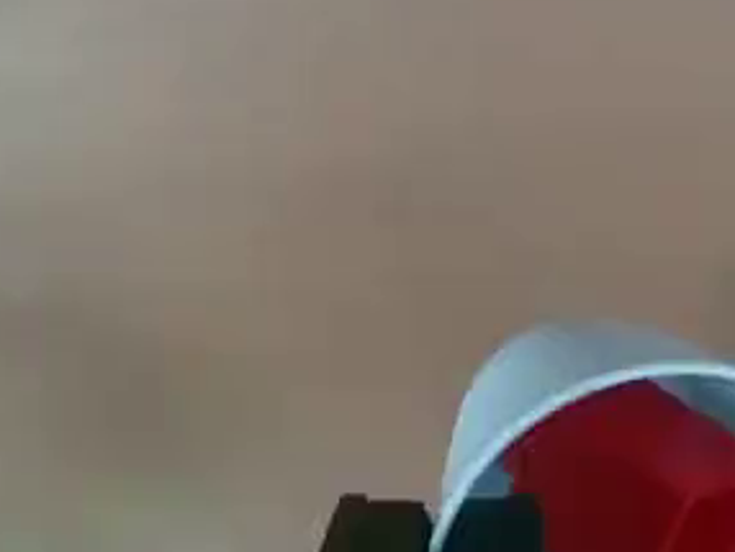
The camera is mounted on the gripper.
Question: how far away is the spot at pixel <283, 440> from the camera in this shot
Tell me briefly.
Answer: I'd estimate 54.1 centimeters.

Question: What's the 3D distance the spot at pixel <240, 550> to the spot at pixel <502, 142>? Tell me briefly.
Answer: Estimated: 37.3 centimeters.

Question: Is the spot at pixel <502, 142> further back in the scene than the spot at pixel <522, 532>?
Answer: yes

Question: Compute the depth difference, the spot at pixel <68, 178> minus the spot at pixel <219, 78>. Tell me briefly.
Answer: It's 13.5 centimeters deeper.

